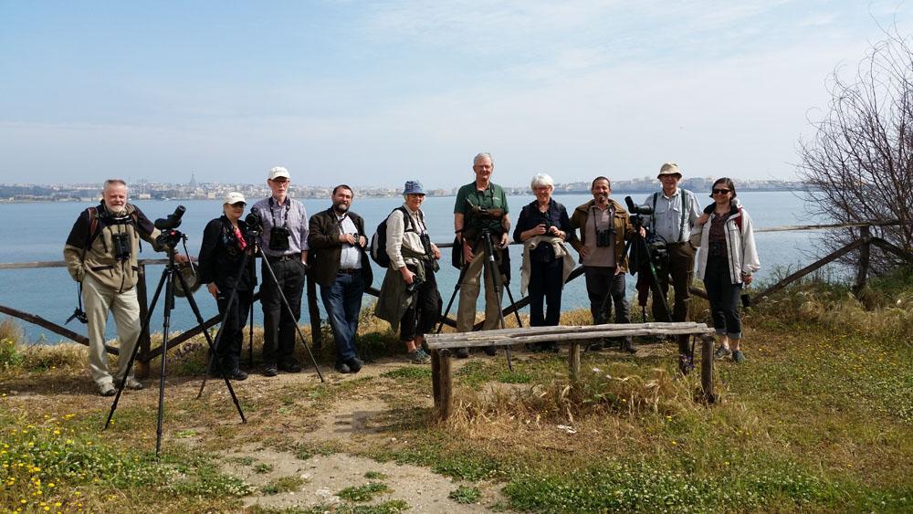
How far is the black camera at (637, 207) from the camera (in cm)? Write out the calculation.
Endpoints: (624, 199), (652, 214)
Real size ≈ 32.7 cm
Size in the image = √((652 − 624)² + (214 − 199)²) = 32 px
Focal length ≈ 680 px
Depth = focal length × real size ÷ size in the image = 680 × 32.7 ÷ 32 = 694.9 cm
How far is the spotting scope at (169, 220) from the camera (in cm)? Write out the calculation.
Endpoints: (155, 227), (186, 208)
Real size ≈ 28.6 cm
Size in the image = √((186 − 155)² + (227 − 208)²) = 36 px
Depth = focal length × real size ÷ size in the image = 680 × 28.6 ÷ 36 = 540.2 cm
